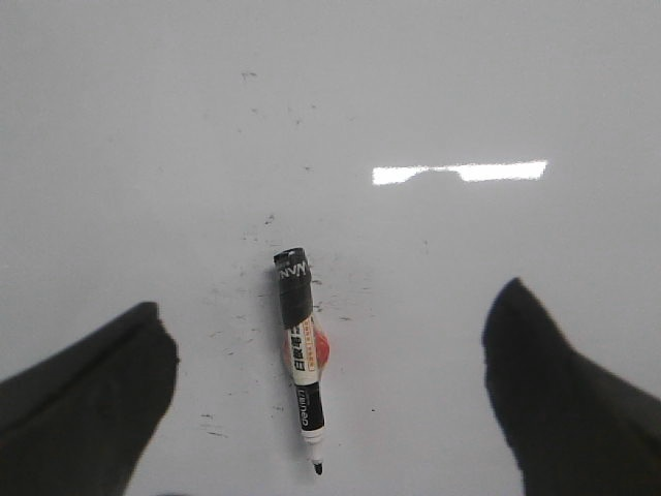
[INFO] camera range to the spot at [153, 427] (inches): 4.1
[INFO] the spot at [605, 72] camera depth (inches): 12.8
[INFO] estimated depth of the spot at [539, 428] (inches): 3.6
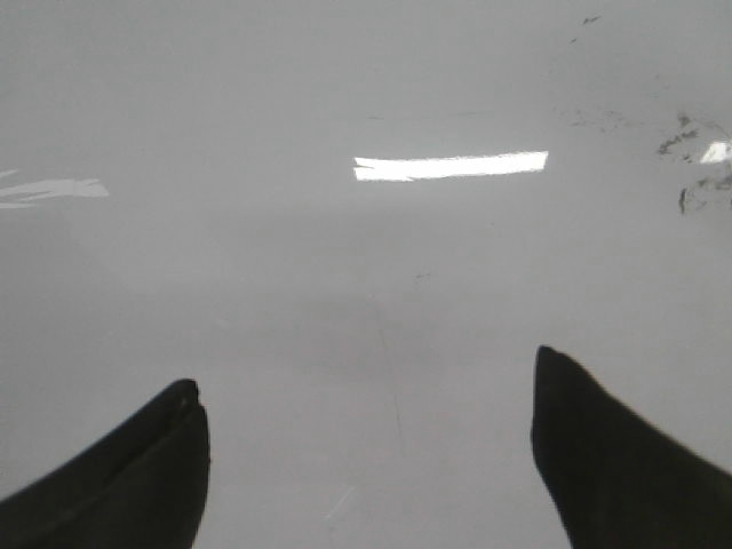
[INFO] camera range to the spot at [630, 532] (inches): 3.1
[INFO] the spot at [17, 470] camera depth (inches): 15.7
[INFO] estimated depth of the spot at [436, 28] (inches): 13.4
